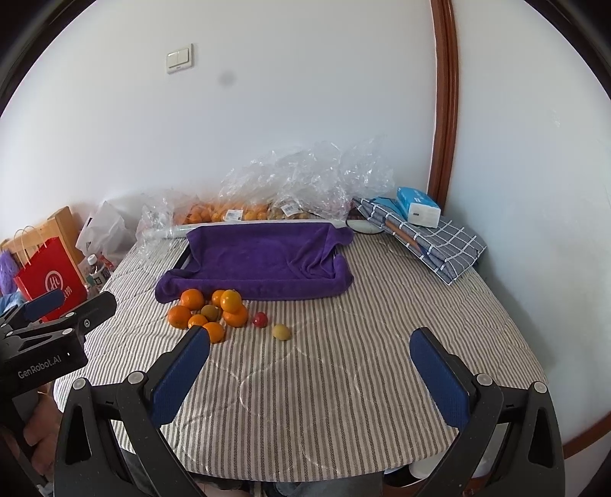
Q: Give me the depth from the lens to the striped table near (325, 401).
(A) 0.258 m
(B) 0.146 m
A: (A)
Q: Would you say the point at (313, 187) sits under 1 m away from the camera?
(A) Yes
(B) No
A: (A)
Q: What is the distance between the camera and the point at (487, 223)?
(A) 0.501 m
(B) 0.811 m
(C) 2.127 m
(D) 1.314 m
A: (A)
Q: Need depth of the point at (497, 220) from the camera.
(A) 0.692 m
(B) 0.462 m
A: (B)
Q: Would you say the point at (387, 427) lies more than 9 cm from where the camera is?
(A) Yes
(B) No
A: (A)
